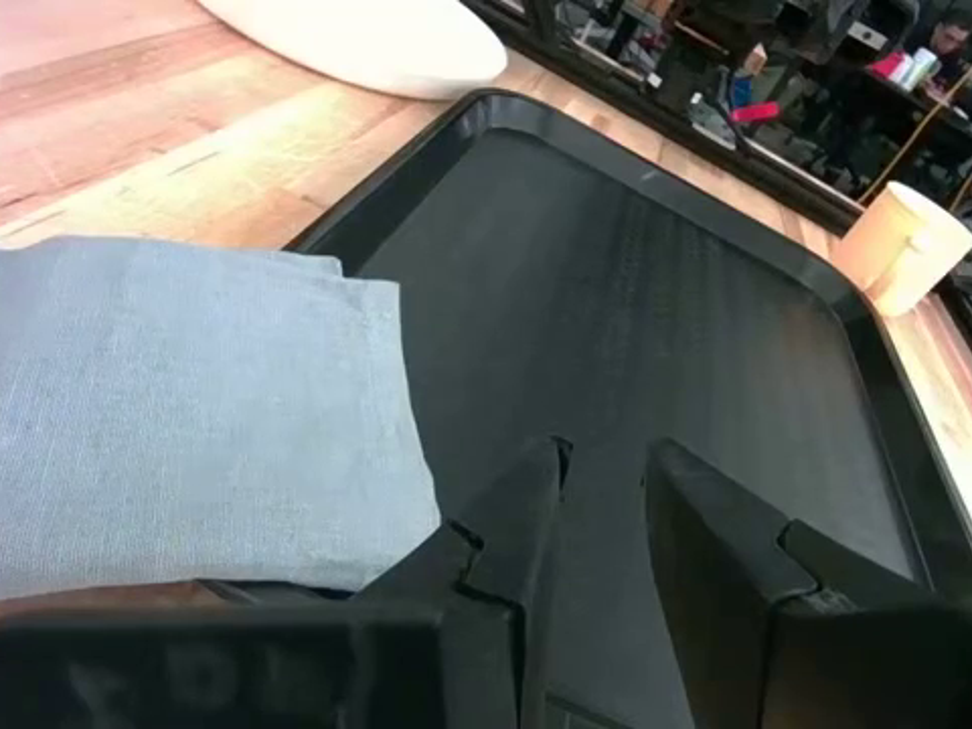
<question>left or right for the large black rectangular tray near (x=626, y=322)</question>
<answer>right</answer>
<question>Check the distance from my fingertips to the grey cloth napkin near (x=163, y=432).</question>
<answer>141 mm</answer>
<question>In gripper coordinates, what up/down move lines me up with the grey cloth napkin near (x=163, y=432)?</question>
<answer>26 mm down</answer>
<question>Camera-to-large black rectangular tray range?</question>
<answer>367 mm</answer>
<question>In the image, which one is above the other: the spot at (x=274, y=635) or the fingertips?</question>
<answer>the fingertips</answer>
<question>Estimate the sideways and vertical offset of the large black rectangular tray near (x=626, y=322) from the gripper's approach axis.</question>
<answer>30 mm to the right, then 51 mm down</answer>
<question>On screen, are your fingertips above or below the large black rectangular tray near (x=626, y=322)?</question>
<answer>below</answer>
